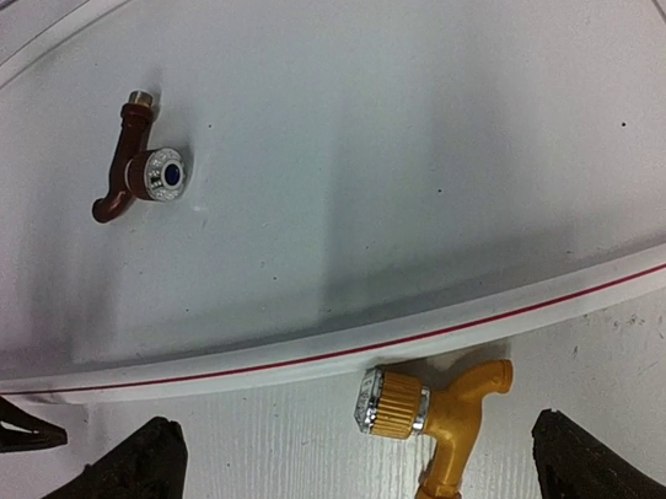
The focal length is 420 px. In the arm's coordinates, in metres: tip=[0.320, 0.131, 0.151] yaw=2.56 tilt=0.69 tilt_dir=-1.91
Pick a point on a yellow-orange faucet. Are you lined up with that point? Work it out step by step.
Yellow-orange faucet: pixel (396, 407)
Where the gripper would land if lowered vertically: (409, 375)
Error right in the image: about -0.006 m
Error up in the image: about -0.016 m
Image right, in the arm's axes = (cos(yaw), sin(yaw)) = (cos(2.56), sin(2.56)) = (-0.836, 0.549)
Image up, in the arm's axes = (-sin(yaw), cos(yaw)) = (-0.549, -0.836)
Move = error right * image right + error up * image up = -0.006 * (-0.836, 0.549) + (-0.016) * (-0.549, -0.836) = (0.014, 0.010) m
Target = tip + move = (0.320, 0.131) + (0.014, 0.010) = (0.334, 0.141) m
Length of the move = sqrt(0.014^2 + 0.010^2) = 0.017 m
Lined up (within 0.02 m)? 0.017 < 0.02, so yes
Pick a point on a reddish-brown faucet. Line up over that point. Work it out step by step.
Reddish-brown faucet: pixel (137, 112)
Where the gripper would land if lowered vertically: (409, 375)
Error right in the image: about -0.207 m
Error up in the image: about 0.189 m
Image right, in the arm's axes = (cos(yaw), sin(yaw)) = (cos(2.56), sin(2.56)) = (-0.836, 0.549)
Image up, in the arm's axes = (-sin(yaw), cos(yaw)) = (-0.549, -0.836)
Move = error right * image right + error up * image up = -0.207 * (-0.836, 0.549) + 0.189 * (-0.549, -0.836) = (0.069, -0.272) m
Target = tip + move = (0.320, 0.131) + (0.069, -0.272) = (0.389, -0.141) m
Length of the move = sqrt(0.069^2 + (-0.272)^2) = 0.281 m
Already lined up (within 0.02 m)? 0.281 >= 0.02, so no
